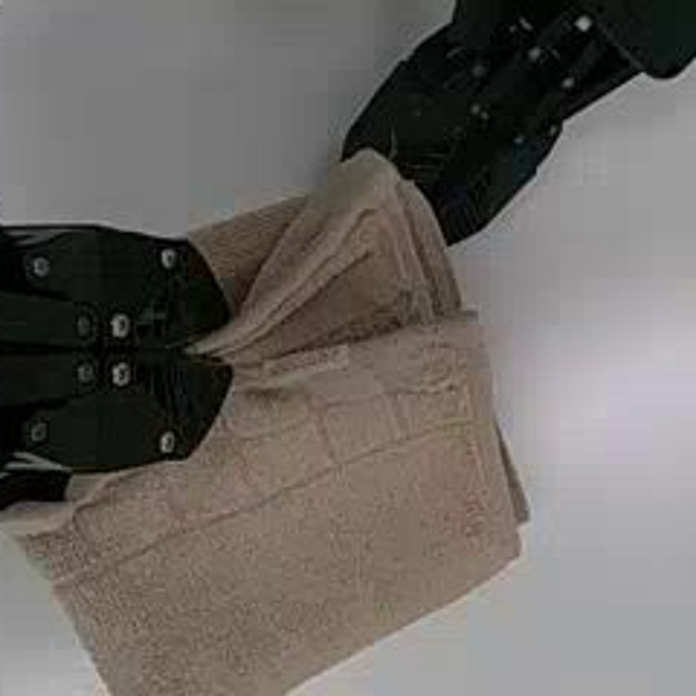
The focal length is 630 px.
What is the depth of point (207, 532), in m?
0.257
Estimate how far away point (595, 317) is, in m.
0.343
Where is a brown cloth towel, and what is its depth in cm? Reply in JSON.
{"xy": [239, 561], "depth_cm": 26.5}
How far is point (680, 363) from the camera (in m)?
0.376
